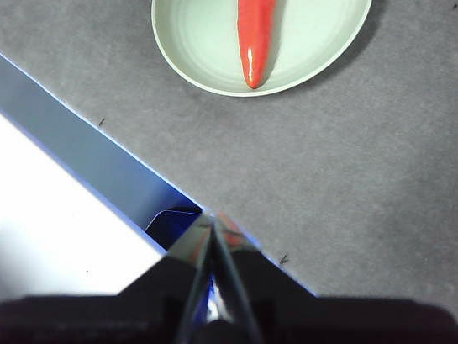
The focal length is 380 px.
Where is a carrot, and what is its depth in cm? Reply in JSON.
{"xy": [257, 6], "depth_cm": 32.9}
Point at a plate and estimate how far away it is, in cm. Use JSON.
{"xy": [317, 14], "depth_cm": 33.7}
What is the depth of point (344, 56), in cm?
32.5
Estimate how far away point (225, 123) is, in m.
0.34
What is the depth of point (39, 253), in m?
0.37
